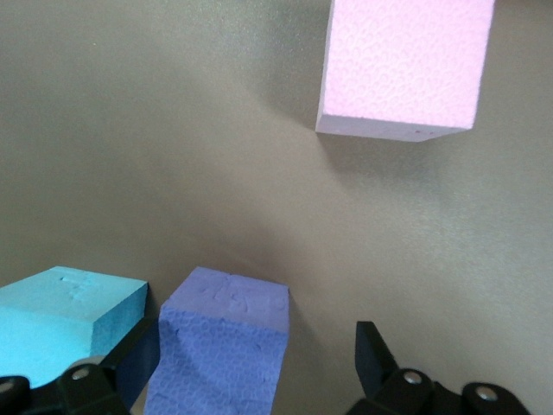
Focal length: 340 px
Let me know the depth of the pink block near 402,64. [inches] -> About 5 in.
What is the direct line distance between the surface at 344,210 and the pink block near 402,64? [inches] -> About 4 in.
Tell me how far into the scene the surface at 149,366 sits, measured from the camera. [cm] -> About 14 cm.
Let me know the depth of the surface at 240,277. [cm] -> About 20 cm.
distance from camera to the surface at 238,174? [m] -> About 0.20 m.
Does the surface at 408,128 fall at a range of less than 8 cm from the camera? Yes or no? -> No.
